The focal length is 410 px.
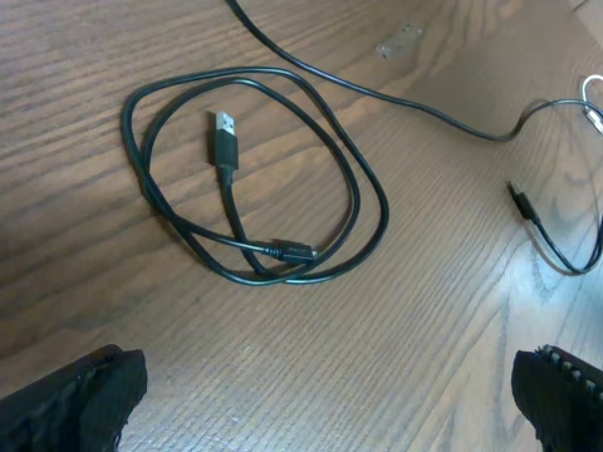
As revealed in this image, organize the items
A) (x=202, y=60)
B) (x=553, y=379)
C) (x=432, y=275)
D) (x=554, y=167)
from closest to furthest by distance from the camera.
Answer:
1. (x=553, y=379)
2. (x=202, y=60)
3. (x=432, y=275)
4. (x=554, y=167)

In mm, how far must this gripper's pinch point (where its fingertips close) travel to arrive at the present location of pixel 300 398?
134

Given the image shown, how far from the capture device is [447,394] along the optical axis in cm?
26.0

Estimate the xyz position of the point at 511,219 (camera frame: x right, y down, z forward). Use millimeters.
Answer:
(195, -6, 363)

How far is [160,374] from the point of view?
0.19 meters

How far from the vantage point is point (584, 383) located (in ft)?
0.24

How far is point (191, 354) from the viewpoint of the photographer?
0.20m

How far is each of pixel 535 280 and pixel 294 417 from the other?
258 mm

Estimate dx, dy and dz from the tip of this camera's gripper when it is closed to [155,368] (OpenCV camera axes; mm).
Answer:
(-73, 31, 95)

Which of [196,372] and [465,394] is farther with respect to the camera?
[465,394]

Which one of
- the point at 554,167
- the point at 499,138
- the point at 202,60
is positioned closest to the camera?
the point at 202,60

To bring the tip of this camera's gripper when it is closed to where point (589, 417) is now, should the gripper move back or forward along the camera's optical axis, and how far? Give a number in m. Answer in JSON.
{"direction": "back", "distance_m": 0.024}

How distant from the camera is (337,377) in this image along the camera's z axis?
0.752 feet

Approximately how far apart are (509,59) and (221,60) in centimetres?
38.0

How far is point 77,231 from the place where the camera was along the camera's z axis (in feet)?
0.64

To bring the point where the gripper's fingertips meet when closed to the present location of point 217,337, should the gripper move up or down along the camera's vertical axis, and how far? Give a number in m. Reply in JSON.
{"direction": "down", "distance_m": 0.022}

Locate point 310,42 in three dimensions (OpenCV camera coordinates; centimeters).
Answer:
(0.8, -14.3, 31.8)

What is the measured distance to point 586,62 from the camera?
606 millimetres

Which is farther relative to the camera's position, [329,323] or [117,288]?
[329,323]

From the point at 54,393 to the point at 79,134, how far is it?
0.17 m

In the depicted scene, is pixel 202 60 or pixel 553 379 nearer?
pixel 553 379

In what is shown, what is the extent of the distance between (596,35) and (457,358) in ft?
2.29

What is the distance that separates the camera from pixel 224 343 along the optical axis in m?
0.21

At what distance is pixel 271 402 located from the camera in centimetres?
20.8

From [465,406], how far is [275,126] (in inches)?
8.86

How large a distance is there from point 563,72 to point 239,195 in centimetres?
54.8

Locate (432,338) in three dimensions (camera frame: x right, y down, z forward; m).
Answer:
(0.089, 0.076, 0.271)
